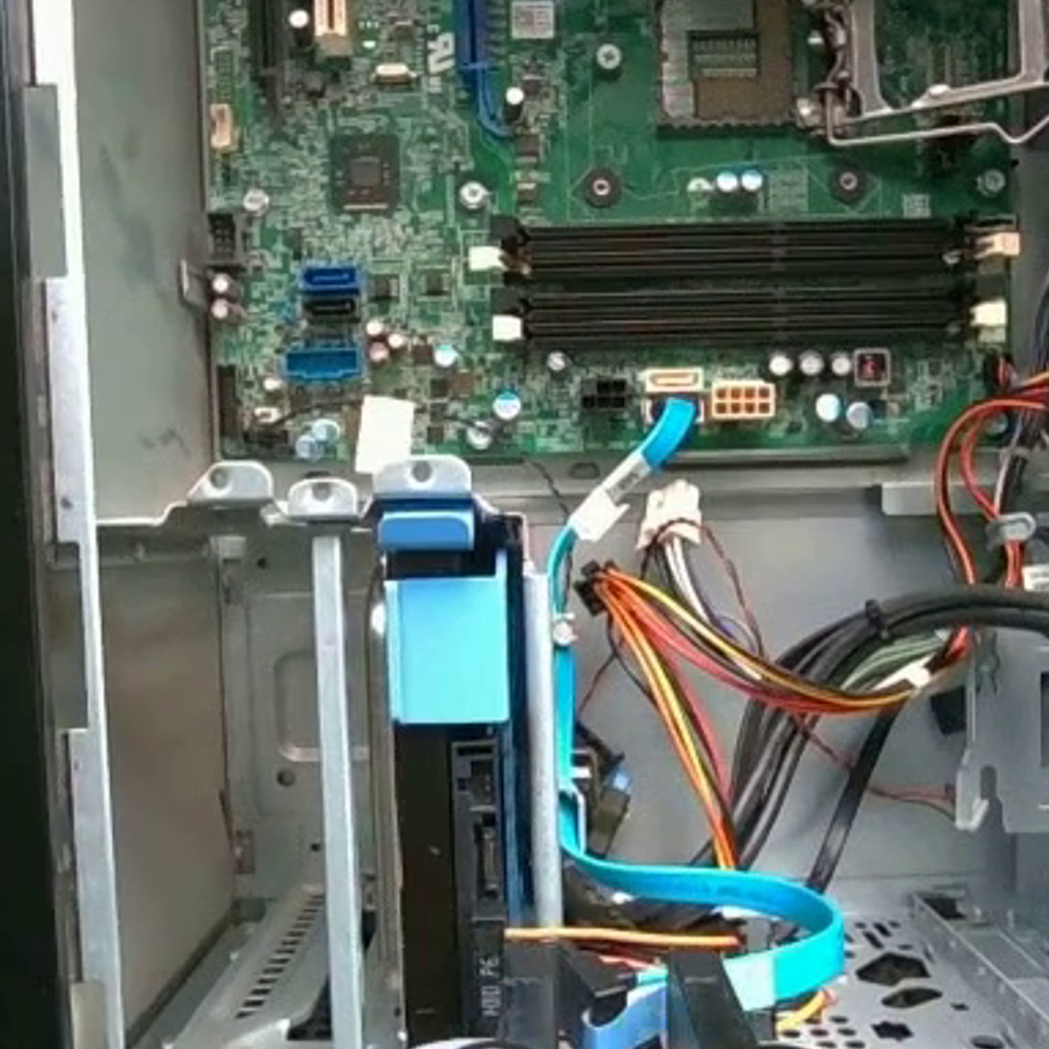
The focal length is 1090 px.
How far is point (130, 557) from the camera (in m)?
0.271
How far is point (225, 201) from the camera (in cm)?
33.2
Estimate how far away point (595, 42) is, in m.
0.329
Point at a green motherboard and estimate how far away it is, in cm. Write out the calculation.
Pixel: (527, 190)
Opposite edges: (209, 191), (1009, 191)
Size in pixels = 1009 - 209 = 800 px
Actual size ≈ 24.5 cm
Depth = focal length · actual size / size in pixels = 1090 · 24.5 / 800 = 33.4 cm
